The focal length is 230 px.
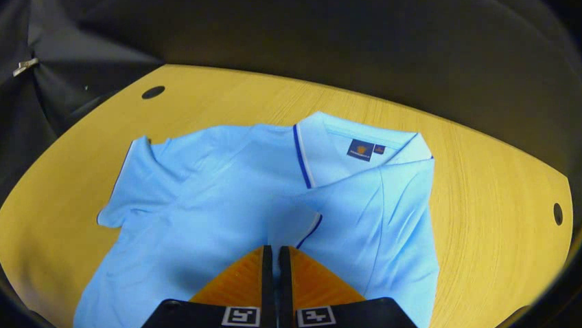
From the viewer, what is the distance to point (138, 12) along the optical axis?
232 mm

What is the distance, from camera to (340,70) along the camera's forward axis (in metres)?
0.30

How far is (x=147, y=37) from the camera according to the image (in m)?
0.31

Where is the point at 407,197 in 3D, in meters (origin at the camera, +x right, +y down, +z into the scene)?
(0.121, 0.041, 0.203)

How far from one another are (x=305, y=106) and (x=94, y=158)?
1.160 feet

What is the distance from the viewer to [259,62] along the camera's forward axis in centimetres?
34.7

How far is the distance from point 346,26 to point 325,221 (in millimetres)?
256

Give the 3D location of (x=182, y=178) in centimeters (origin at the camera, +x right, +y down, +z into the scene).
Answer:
(-11.9, 2.0, 22.2)

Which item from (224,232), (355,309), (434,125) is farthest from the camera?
(434,125)

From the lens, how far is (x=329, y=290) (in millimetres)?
90

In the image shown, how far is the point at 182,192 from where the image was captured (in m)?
0.21

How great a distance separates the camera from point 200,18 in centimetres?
25.4

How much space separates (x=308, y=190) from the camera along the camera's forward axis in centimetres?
21.5

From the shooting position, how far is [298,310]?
0.07m

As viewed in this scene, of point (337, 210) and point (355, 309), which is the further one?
point (337, 210)

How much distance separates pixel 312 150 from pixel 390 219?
0.400 ft

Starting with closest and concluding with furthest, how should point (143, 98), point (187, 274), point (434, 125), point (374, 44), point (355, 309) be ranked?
point (355, 309) → point (187, 274) → point (374, 44) → point (434, 125) → point (143, 98)

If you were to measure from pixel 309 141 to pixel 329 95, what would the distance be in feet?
0.42

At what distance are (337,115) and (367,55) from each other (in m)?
0.11

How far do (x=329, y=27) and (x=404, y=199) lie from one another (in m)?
0.25

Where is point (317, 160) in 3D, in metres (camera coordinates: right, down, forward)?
(0.029, -0.004, 0.242)

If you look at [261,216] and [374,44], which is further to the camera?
[374,44]
